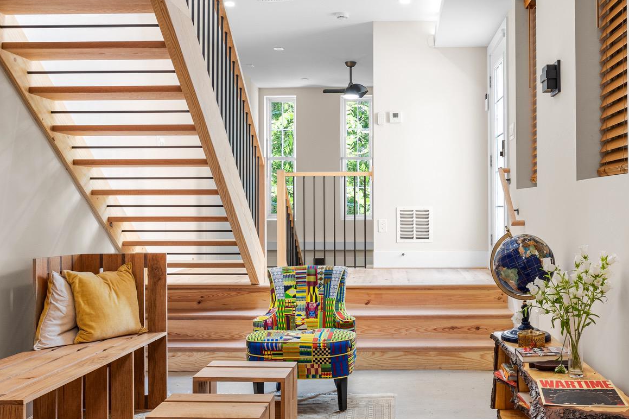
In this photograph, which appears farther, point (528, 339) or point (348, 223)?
point (348, 223)

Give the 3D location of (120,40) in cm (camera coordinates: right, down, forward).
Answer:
(-107, -94, 376)

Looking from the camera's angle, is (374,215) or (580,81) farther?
(374,215)

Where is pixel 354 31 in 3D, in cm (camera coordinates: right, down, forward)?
(45, -196, 720)

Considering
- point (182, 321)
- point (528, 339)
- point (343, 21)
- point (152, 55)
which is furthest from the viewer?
point (343, 21)

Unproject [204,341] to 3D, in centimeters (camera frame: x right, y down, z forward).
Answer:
(-85, 104, 527)

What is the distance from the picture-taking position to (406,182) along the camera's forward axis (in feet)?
22.7

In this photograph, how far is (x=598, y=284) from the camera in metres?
2.53

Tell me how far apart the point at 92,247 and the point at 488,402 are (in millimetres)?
3054

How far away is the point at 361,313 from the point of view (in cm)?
520

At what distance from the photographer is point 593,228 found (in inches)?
115

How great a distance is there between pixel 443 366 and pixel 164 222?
95.7 inches

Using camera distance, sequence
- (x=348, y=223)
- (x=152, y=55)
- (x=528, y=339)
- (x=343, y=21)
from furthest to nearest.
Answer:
(x=348, y=223), (x=343, y=21), (x=152, y=55), (x=528, y=339)

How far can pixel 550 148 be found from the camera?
375 cm

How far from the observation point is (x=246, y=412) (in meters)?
2.54

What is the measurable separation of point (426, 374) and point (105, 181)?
2699mm

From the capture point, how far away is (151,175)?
4762 millimetres

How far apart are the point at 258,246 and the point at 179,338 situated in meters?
0.96

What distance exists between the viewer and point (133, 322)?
405cm

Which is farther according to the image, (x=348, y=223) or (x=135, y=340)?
(x=348, y=223)

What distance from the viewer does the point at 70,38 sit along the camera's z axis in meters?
4.05

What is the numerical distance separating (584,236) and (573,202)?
260mm

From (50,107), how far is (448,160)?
13.2 feet
